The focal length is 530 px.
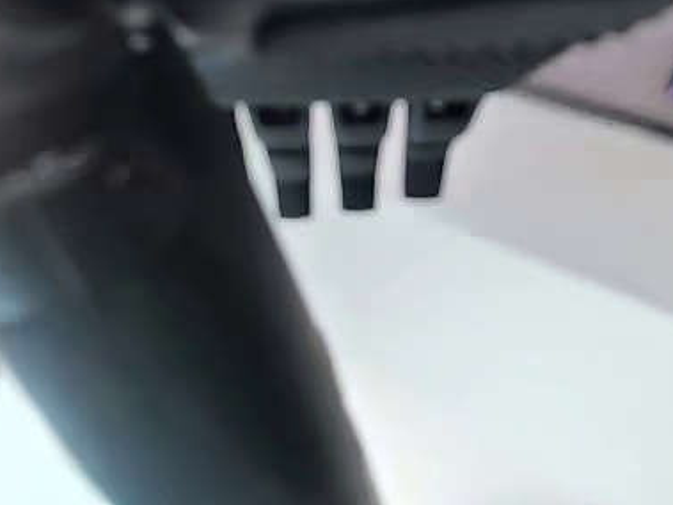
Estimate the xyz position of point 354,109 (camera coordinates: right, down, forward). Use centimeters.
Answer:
(0.4, -3.4, 12.7)

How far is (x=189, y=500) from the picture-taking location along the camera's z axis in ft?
0.263

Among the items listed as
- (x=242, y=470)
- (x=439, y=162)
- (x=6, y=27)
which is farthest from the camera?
(x=439, y=162)

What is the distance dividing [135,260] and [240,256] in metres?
0.013

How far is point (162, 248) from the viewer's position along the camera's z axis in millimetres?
64

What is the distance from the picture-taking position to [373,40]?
6.4 centimetres

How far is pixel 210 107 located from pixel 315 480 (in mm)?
56

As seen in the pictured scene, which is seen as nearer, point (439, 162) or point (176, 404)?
point (176, 404)

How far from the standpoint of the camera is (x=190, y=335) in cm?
6.7

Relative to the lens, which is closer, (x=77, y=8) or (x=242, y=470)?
(x=77, y=8)

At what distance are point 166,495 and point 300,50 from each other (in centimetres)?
6.4

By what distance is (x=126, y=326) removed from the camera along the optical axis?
64mm

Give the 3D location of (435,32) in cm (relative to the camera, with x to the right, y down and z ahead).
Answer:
(1.2, -2.6, 6.3)

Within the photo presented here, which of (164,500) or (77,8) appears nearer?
(77,8)

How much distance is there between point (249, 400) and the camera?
7.3 centimetres

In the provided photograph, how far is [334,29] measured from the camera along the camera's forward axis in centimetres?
6.0

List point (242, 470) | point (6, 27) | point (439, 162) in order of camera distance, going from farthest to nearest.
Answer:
1. point (439, 162)
2. point (242, 470)
3. point (6, 27)

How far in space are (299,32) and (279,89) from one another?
0.083 feet

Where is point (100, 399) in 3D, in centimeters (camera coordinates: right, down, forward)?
(-3.0, 1.8, 7.0)

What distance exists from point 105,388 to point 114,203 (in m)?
0.024

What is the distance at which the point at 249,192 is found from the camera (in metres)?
0.072

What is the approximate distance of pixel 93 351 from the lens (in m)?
0.066
